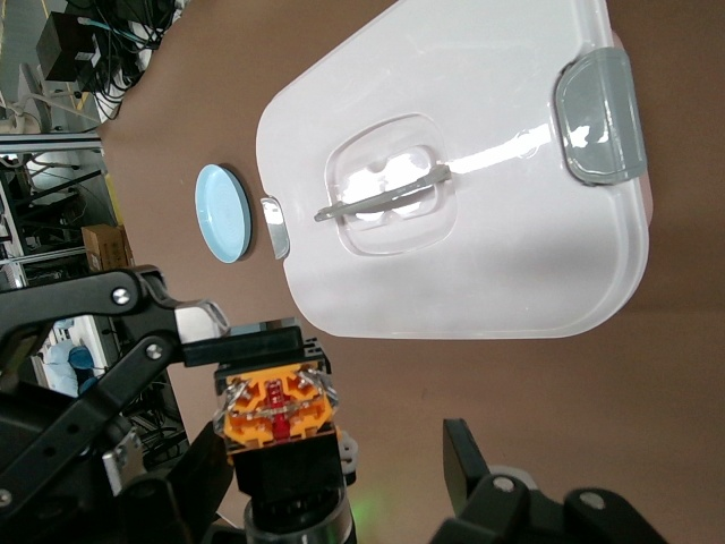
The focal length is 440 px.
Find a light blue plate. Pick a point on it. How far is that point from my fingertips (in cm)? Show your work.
Where the fingertips would meet: at (336, 433), depth: about 16.4 cm
Light blue plate: at (222, 204), depth: about 82.2 cm
Ahead = object depth - fingertip depth = 82.2 - 16.4 = 65.8 cm
Right of the fingertips: about -25.7 cm
Down from the fingertips: about -19.0 cm
Distance = sqrt(ahead^2 + right^2 + down^2) = sqrt(65.8^2 + (-25.7)^2 + (-19.0)^2) = 73.2 cm
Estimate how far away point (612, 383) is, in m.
0.399
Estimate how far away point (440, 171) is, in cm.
29.3
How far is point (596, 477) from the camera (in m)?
0.431
